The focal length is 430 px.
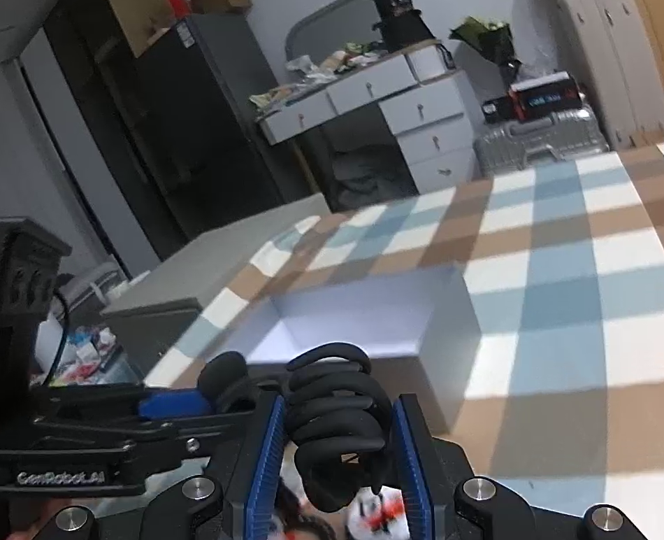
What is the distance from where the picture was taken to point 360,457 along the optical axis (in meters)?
0.107

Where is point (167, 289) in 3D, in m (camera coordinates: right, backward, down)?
(-0.283, -0.704, 0.031)

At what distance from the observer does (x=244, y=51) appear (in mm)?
2151

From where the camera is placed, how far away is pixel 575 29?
1.212 meters

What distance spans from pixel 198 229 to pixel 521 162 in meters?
1.959

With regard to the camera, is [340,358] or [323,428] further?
[340,358]

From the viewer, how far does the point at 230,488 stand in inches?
2.97

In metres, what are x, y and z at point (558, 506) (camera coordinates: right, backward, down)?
(0.106, -0.159, 0.109)

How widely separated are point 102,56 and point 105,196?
105.6 centimetres

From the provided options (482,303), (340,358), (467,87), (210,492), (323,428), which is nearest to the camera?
(210,492)

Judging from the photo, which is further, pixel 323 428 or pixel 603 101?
pixel 603 101

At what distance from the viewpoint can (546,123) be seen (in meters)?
1.270

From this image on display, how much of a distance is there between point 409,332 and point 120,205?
9.972ft

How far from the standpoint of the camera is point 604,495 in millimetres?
150

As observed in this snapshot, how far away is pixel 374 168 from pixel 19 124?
2.939 metres

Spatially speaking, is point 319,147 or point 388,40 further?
point 319,147

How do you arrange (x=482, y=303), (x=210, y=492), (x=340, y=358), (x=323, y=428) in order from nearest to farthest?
1. (x=210, y=492)
2. (x=323, y=428)
3. (x=340, y=358)
4. (x=482, y=303)

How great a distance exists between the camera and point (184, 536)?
0.060m

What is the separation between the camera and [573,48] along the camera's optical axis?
4.734 feet

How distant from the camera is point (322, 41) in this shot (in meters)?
2.068

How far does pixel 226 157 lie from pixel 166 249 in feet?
3.443

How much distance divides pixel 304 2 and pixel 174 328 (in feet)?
6.872

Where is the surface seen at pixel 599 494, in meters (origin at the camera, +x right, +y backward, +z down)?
(0.125, -0.152, 0.103)
